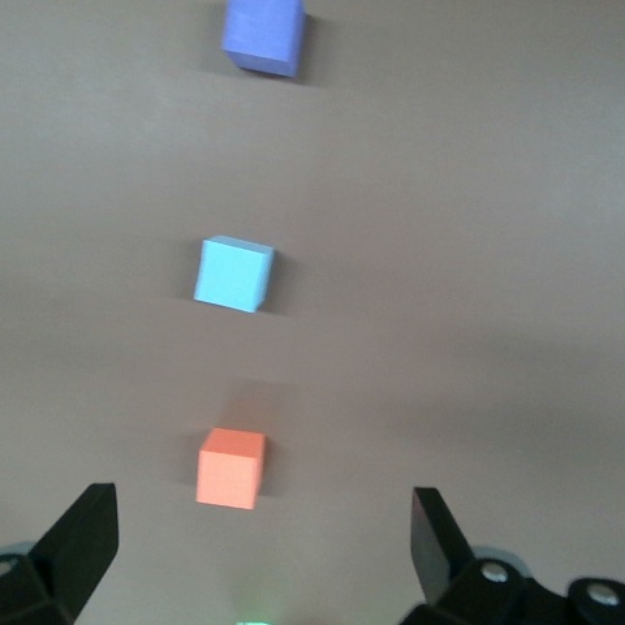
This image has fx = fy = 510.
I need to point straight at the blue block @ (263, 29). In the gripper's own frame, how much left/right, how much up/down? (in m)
0.021 left, 0.276 up

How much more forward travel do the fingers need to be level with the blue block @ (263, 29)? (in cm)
30.8

